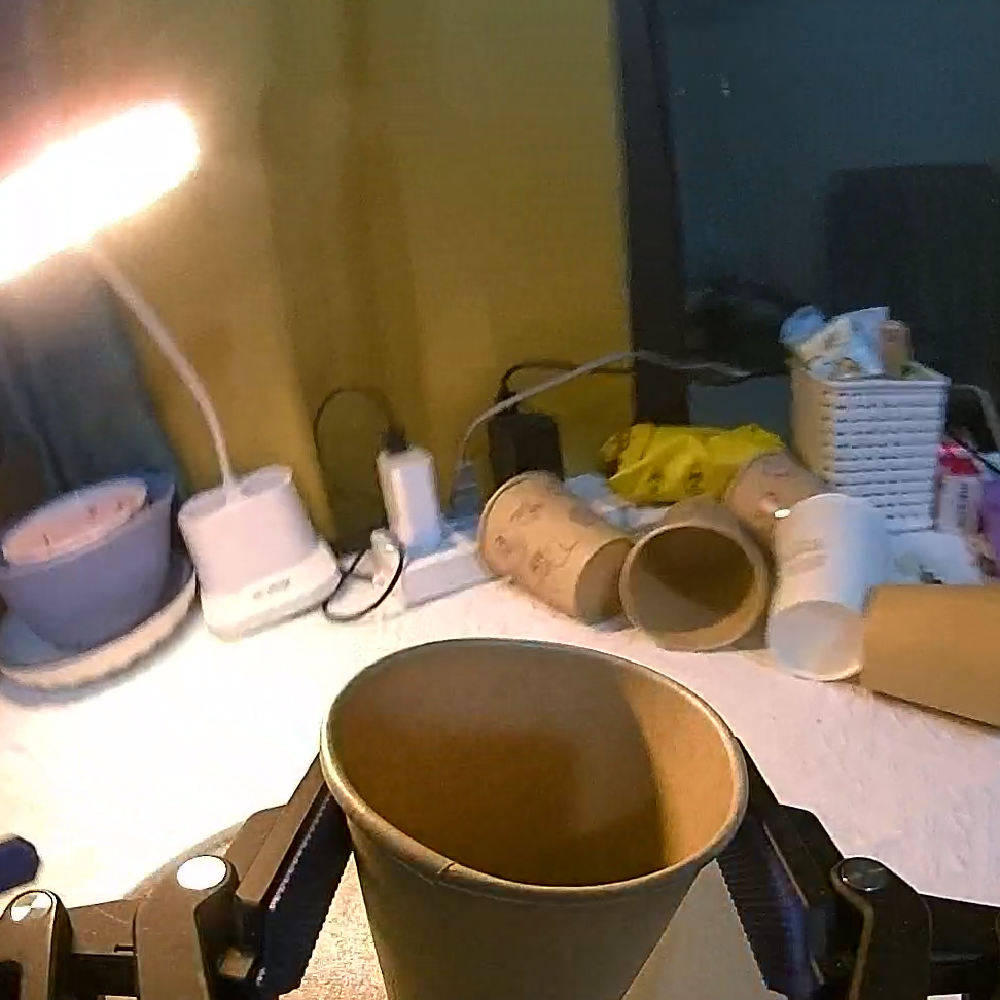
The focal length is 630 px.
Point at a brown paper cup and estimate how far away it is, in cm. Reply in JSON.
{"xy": [541, 536], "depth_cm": 35.6}
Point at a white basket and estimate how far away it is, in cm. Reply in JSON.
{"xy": [867, 434], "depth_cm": 37.8}
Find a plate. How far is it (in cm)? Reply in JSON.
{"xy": [38, 667], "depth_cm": 32.5}
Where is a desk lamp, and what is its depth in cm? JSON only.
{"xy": [261, 560], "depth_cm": 41.7}
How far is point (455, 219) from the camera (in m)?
0.360
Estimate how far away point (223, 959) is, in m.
0.061
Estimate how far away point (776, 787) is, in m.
0.237
